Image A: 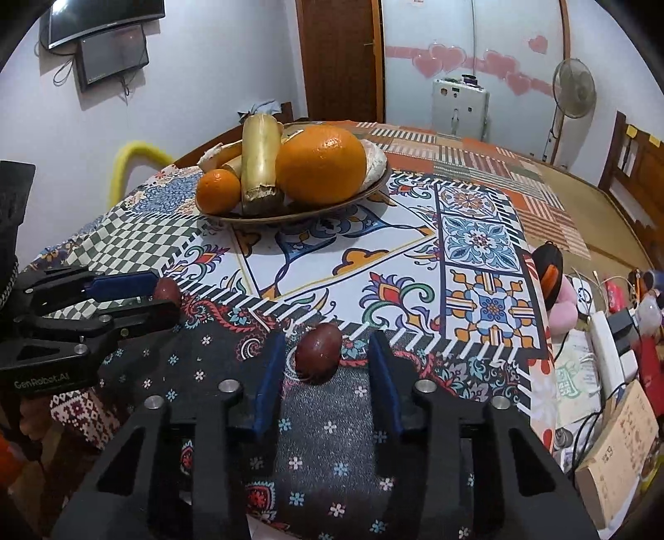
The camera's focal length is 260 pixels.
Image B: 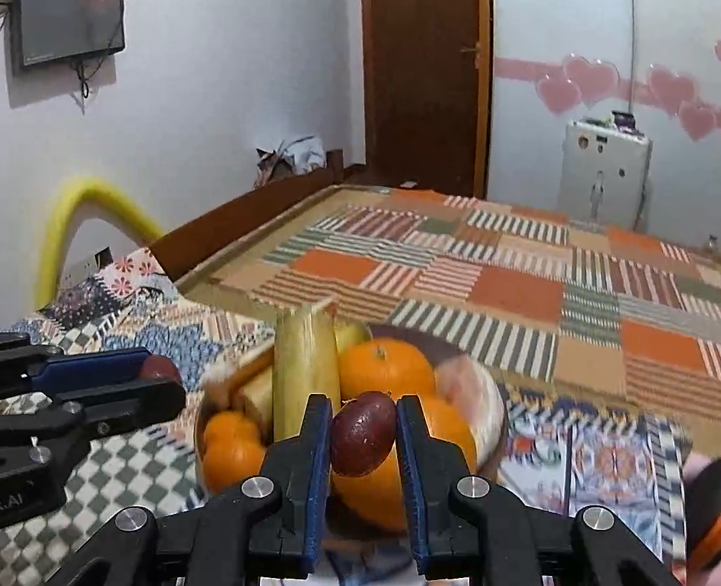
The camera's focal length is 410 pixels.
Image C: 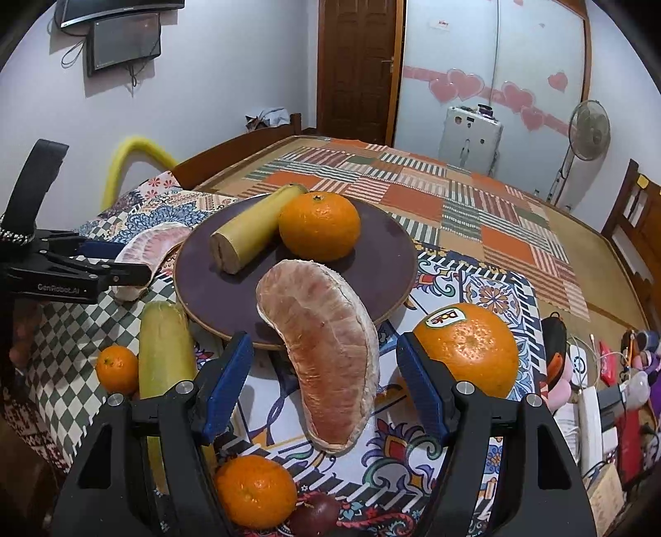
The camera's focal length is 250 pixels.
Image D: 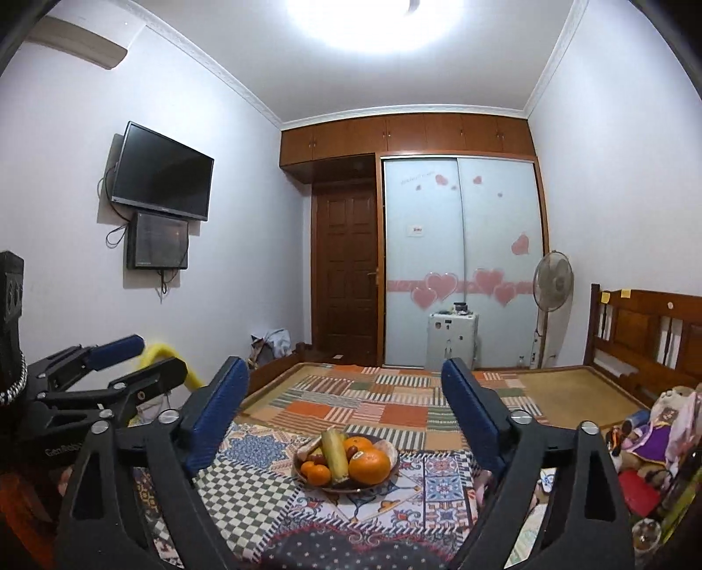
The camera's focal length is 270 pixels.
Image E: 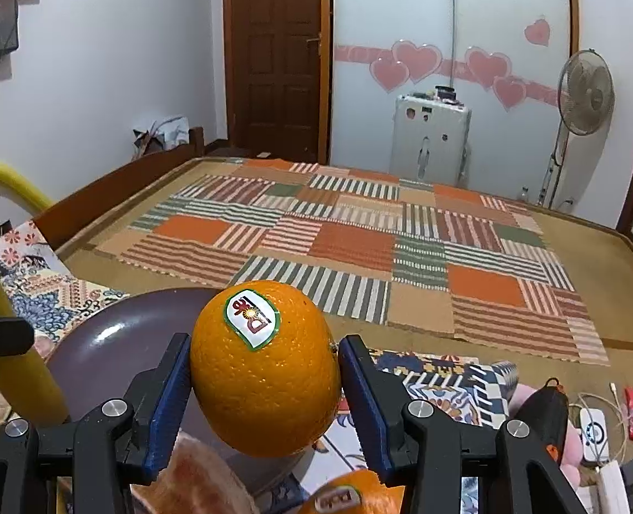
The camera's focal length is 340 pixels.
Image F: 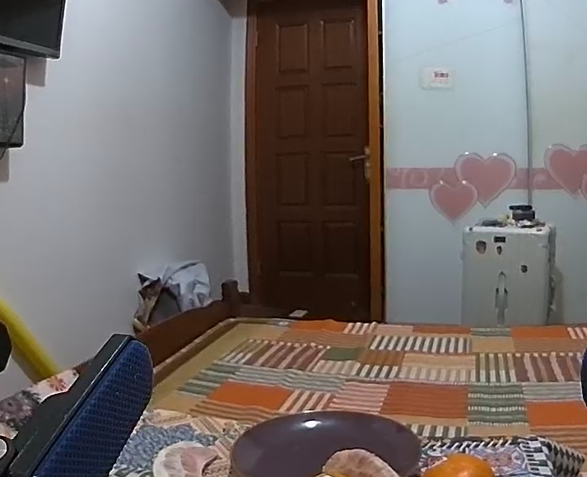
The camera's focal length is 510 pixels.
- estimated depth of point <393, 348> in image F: 1383mm
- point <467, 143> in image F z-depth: 2249mm
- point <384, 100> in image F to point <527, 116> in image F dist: 688mm
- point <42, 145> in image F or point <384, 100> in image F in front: point <42, 145> in image F
